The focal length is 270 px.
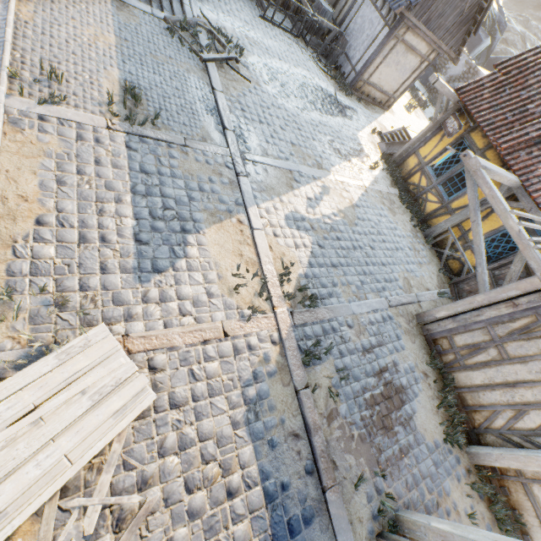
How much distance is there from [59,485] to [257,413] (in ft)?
7.81

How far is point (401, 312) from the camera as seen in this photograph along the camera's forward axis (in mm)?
7090

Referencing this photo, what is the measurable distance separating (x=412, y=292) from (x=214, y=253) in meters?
5.93

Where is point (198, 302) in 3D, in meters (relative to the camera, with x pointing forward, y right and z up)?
(4.41, -1.18, -0.52)

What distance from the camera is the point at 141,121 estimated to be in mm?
5496

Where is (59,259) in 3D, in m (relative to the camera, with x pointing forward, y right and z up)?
(3.69, -2.88, 0.16)

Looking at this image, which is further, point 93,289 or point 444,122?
point 444,122

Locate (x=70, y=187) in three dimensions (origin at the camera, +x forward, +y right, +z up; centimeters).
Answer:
(418, -309, 129)

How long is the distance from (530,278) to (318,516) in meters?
5.82

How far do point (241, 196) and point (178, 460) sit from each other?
4.79 metres

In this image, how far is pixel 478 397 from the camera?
20.3ft

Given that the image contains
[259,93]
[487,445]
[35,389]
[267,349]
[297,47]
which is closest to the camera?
[35,389]

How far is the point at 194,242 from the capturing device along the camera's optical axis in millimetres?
4867

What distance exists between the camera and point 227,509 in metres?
3.43

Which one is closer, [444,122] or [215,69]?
[215,69]

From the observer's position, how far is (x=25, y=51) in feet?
15.9

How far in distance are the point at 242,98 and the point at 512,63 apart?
836 cm

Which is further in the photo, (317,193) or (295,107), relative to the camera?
(295,107)

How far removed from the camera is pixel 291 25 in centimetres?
1191

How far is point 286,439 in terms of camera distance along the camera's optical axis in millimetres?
4184

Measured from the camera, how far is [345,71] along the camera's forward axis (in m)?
12.4

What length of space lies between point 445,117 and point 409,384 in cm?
891

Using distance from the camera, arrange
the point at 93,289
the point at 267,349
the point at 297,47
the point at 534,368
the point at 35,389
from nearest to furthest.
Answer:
the point at 35,389, the point at 93,289, the point at 267,349, the point at 534,368, the point at 297,47
